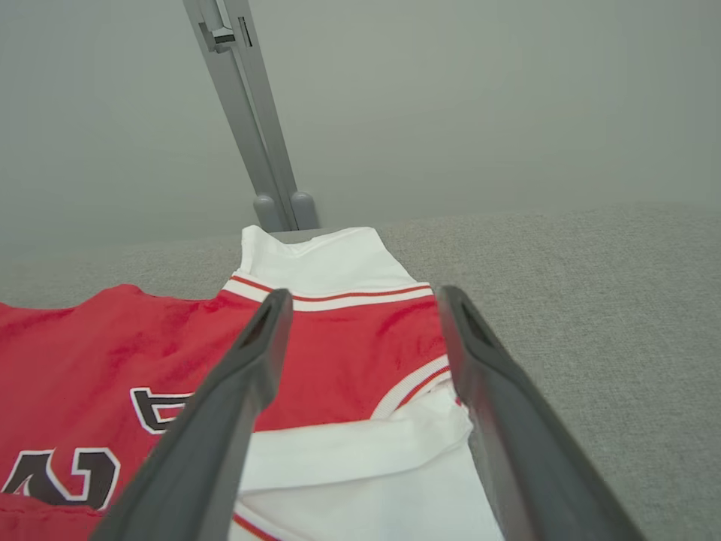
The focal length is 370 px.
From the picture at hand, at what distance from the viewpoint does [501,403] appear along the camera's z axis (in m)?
0.073

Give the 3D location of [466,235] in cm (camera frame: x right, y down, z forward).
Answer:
(9.7, -3.2, 34.3)

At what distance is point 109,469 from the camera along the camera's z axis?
205mm

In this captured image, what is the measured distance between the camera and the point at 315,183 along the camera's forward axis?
0.631 m

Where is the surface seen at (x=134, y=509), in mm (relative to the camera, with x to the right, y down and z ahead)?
(-33, 34, 52)

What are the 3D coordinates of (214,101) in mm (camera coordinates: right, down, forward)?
(-213, -247, 533)

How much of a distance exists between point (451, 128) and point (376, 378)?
0.447 m

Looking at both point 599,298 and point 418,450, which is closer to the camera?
point 418,450

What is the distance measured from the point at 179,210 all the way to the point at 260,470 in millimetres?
604

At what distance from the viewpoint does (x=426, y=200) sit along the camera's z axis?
64.7cm

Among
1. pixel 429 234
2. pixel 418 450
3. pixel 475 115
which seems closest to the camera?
pixel 418 450

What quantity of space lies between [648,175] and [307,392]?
0.664 m

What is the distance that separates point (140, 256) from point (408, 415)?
1.031 ft

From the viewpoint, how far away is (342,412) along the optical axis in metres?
0.215

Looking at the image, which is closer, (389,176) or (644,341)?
(644,341)

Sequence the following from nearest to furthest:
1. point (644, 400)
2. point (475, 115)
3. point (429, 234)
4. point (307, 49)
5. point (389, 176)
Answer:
point (644, 400)
point (429, 234)
point (307, 49)
point (475, 115)
point (389, 176)

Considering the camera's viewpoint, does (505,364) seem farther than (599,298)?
No

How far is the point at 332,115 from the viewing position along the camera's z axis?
54.7 centimetres

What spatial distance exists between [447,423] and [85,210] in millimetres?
770

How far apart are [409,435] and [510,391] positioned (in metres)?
0.131

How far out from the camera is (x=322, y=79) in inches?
20.13

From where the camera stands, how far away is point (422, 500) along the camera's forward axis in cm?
17.3

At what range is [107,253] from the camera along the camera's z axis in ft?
1.235
